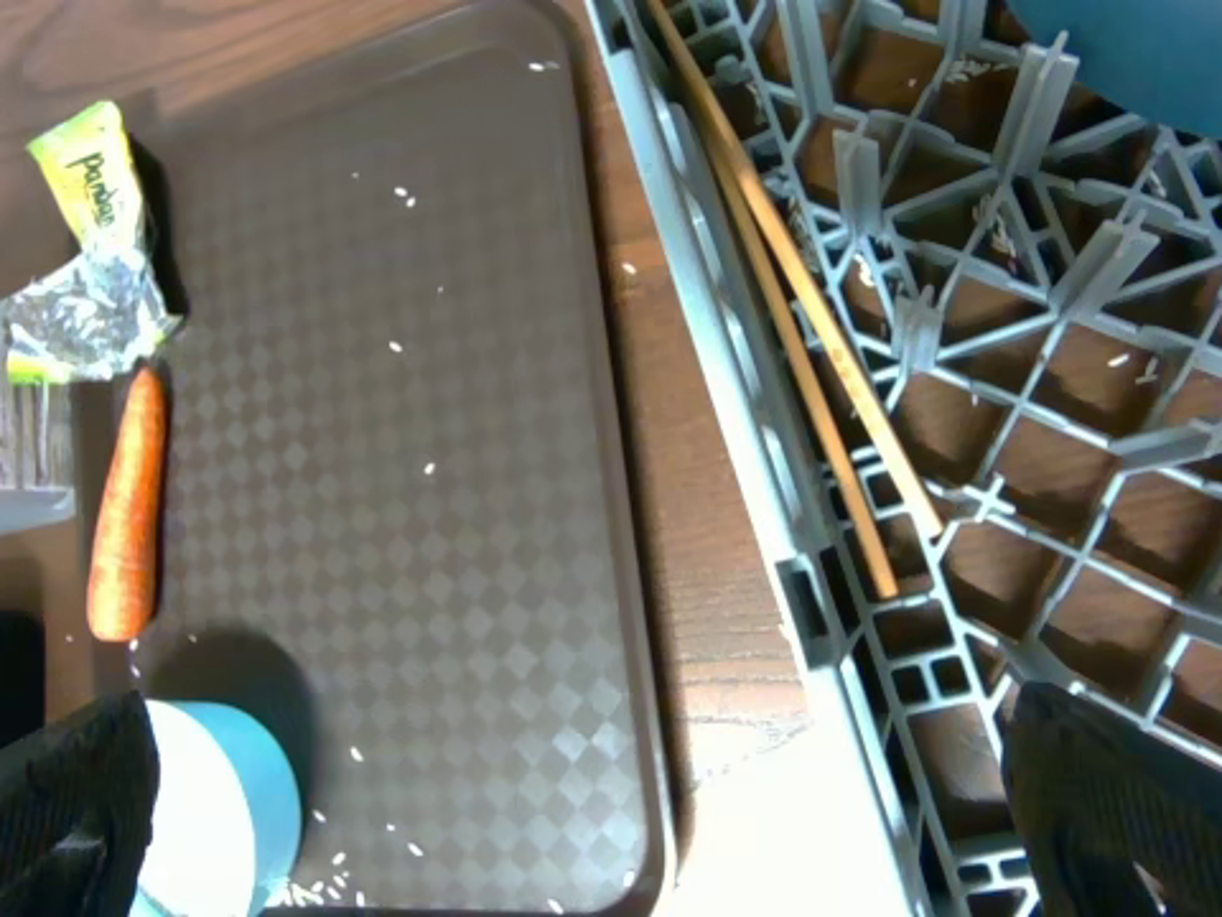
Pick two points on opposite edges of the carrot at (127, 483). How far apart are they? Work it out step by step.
Physical size ≈ 13.4 cm
Opposite edges: (117, 641), (135, 374)
Size in the image = √((135 - 117)² + (641 - 374)²) = 268 px
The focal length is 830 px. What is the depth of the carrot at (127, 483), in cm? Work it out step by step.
Distance = focal length × physical size / size in the image = 830 × 13.4 / 268 = 41.5 cm
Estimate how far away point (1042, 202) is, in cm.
27.9
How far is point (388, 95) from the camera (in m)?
0.396
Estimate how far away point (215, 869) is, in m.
0.377
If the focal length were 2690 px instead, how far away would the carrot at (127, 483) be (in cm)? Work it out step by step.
Distance = focal length × physical size / size in the image = 2690 × 13.4 / 268 = 134.5 cm
